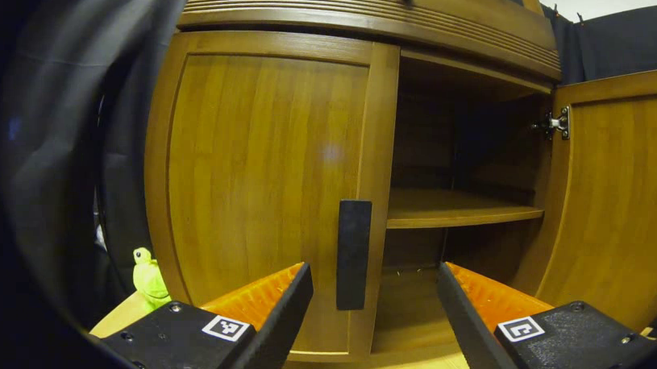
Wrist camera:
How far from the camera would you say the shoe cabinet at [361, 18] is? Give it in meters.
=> ~0.217 m
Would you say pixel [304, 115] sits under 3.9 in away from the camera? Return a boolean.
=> False
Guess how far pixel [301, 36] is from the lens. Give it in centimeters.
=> ~22.1 cm
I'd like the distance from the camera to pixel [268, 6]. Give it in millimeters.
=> ~212 mm
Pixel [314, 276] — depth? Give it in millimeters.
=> ~265 mm
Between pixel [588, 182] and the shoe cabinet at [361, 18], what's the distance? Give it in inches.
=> ~14.4 in
